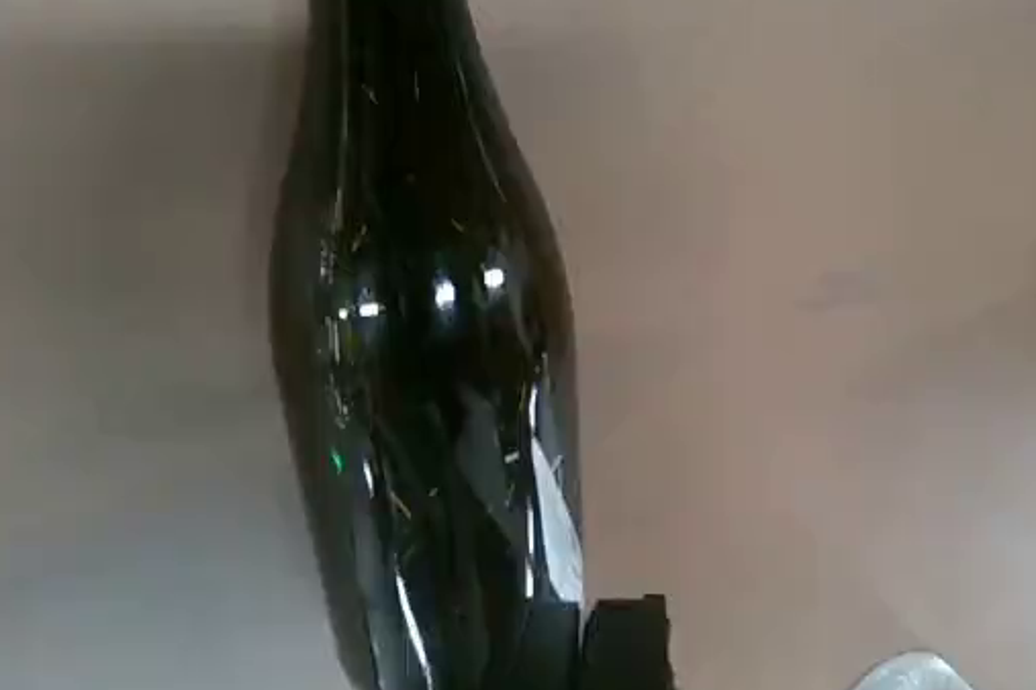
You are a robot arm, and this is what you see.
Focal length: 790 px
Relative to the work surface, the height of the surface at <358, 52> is 0.05 meters.
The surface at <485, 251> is 0.06 meters above the work surface.
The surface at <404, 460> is 0.08 meters above the work surface.
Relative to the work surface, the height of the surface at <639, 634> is 0.17 meters.
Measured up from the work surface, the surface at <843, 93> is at 0.00 meters.
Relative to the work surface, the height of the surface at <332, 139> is 0.05 meters.
